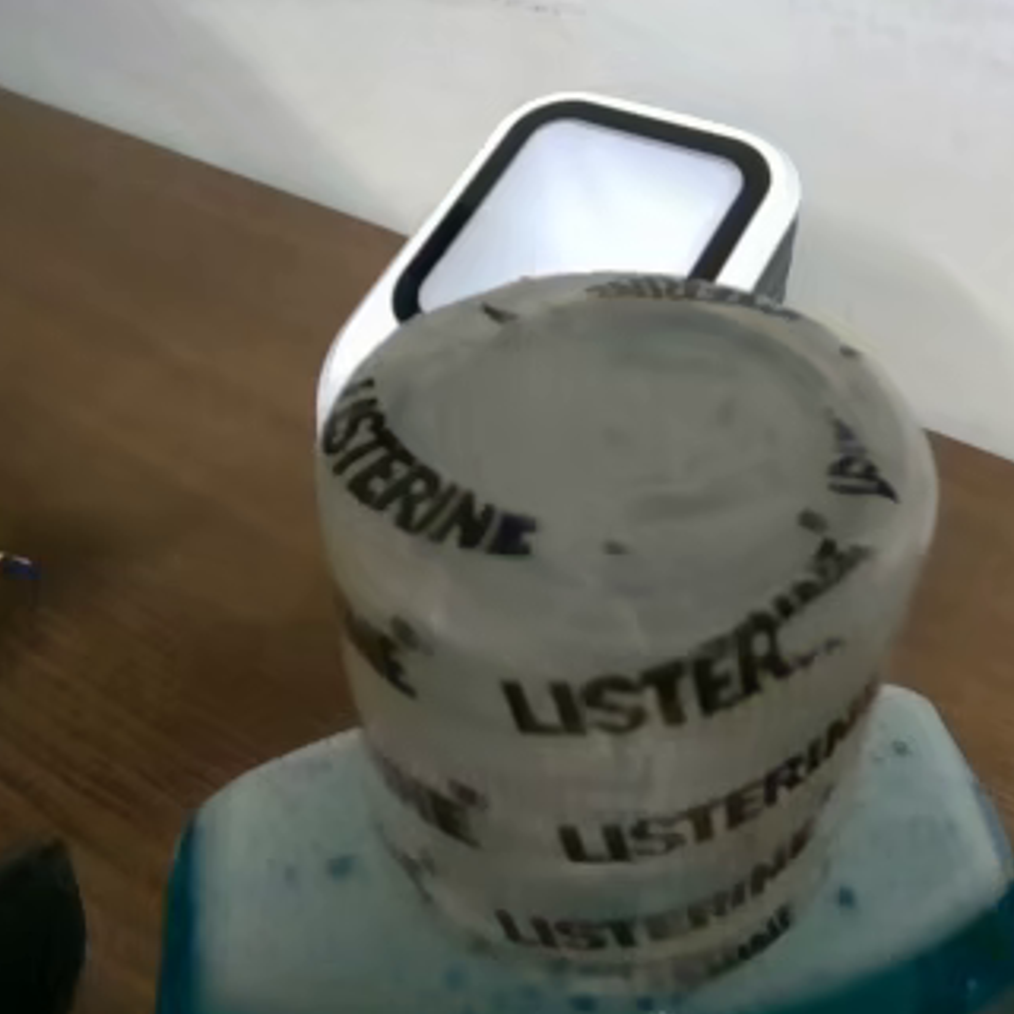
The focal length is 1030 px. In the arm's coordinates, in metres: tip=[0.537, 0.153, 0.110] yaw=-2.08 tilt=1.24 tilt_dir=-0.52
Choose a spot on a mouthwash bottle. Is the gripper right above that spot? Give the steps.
Mouthwash bottle: pixel (619, 584)
Where the gripper would land: (574, 890)
Error right in the image ~ 0.002 m
Error up in the image ~ -0.014 m (measured parallel to the ground, though from here the point appears above the landing spot)
Image right, in the arm's axes = (cos(yaw), sin(yaw)) = (cos(-2.08), sin(-2.08)) = (-0.487, -0.873)
Image up, in the arm's axes = (-sin(yaw), cos(yaw)) = (0.873, -0.487)
Move = error right * image right + error up * image up = 0.002 * (-0.487, -0.873) + (-0.014) * (0.873, -0.487) = (-0.013, 0.005) m
New position = tip + move = (0.537, 0.153) + (-0.013, 0.005) = (0.524, 0.158) m
Length of the move = sqrt((-0.013)**2 + 0.005**2) = 0.014 m
Lined up (within 0.02 m)? 0.014 < 0.02, so yes
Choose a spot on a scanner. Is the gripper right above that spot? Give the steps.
Scanner: pixel (594, 213)
Where the gripper would land: (574, 890)
Error right in the image ~ 0.005 m
Error up in the image ~ 0.201 m
Image right, in the arm's axes = (cos(yaw), sin(yaw)) = (cos(-2.08), sin(-2.08)) = (-0.487, -0.873)
Image up, in the arm's axes = (-sin(yaw), cos(yaw)) = (0.873, -0.487)
Move = error right * image right + error up * image up = 0.005 * (-0.487, -0.873) + 0.201 * (0.873, -0.487) = (0.173, -0.102) m
New position = tip + move = (0.537, 0.153) + (0.173, -0.102) = (0.710, 0.051) m
Length of the move = sqrt(0.173**2 + (-0.102)**2) = 0.201 m
Lined up (within 0.02 m)? 0.201 >= 0.02, so no
